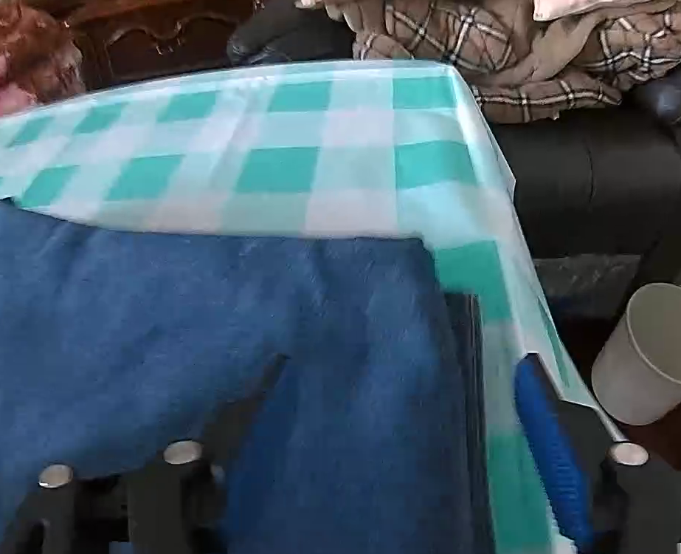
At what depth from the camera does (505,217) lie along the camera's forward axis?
0.879 ft

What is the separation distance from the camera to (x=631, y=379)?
2.282ft

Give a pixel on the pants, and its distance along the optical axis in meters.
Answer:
[184, 317], 0.187 meters

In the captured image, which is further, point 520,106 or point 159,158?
point 520,106

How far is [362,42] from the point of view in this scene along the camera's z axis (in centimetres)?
56.7

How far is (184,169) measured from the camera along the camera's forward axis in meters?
0.333

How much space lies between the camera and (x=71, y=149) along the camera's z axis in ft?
1.254

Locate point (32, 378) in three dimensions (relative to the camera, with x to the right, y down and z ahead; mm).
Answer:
(-152, 51, 181)

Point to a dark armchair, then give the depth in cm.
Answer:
(626, 176), 58.5 cm

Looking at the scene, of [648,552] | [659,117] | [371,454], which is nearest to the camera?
[648,552]

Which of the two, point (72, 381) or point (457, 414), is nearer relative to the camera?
point (457, 414)

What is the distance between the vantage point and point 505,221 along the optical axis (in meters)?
0.265

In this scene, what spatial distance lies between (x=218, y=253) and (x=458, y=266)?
126 mm

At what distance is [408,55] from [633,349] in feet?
2.018

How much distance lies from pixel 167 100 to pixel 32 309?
0.289 meters

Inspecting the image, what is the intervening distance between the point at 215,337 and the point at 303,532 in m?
0.083

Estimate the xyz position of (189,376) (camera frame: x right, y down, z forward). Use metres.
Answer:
(-0.061, 0.040, 0.173)

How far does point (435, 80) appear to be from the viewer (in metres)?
0.392

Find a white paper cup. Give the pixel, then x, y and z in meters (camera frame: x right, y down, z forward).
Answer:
(663, 354), at (0.607, 0.159, 0.699)

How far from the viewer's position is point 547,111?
1.926 ft
